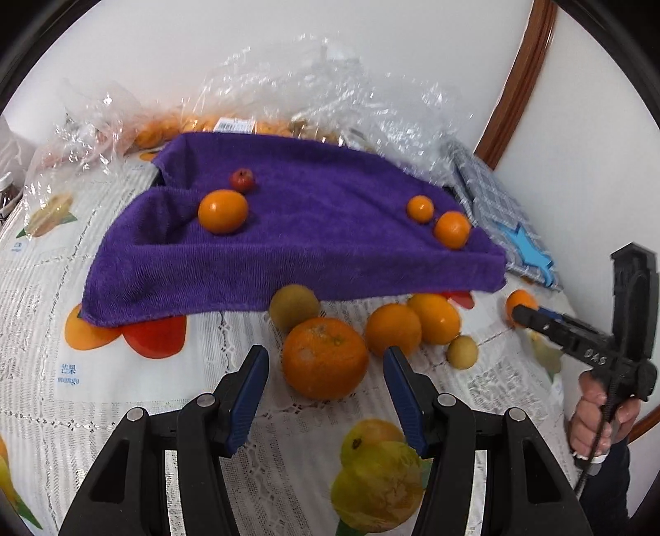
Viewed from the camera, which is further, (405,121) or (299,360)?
(405,121)

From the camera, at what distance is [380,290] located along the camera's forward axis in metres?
0.178

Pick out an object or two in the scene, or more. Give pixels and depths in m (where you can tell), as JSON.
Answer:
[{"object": "purple towel", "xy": [314, 231], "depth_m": 0.205}, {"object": "large orange", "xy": [325, 358], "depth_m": 0.105}, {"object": "lace tablecloth", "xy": [124, 404]}, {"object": "small red fruit", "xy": [242, 179], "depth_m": 0.200}]

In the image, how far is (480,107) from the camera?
0.456m

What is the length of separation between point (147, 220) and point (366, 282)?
14.7cm

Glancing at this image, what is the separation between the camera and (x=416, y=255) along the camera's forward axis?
6.68 inches

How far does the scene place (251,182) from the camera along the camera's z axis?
206 mm

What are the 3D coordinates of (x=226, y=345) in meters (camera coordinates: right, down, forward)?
(-0.053, 0.032, 0.126)

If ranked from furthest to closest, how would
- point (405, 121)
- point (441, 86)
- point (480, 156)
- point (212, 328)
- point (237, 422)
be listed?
1. point (480, 156)
2. point (405, 121)
3. point (441, 86)
4. point (212, 328)
5. point (237, 422)

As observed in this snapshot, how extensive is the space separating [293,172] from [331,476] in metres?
0.285

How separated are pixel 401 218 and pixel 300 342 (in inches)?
7.87

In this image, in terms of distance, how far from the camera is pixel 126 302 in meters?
0.106

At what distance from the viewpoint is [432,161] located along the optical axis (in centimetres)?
34.1

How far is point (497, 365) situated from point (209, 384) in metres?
0.212

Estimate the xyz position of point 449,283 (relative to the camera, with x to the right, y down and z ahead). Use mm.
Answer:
(109, -3, 206)

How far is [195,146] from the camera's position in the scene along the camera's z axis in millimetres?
220

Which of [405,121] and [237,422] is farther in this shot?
[405,121]

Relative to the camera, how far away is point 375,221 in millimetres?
244
